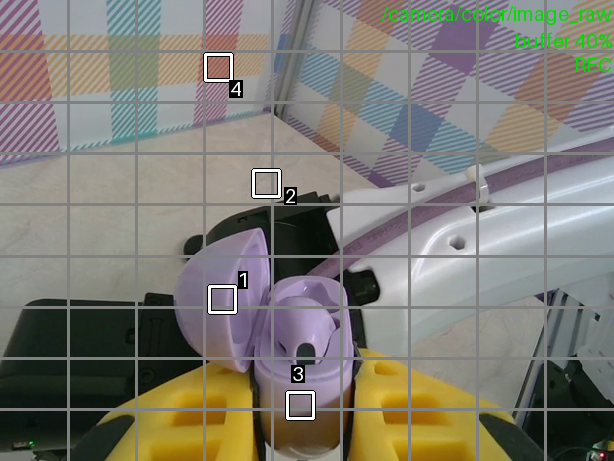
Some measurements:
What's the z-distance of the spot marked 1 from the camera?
~3.0 in
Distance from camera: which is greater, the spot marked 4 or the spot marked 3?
The spot marked 4
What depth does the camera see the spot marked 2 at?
~26.9 in
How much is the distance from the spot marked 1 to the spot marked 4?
~30.5 in
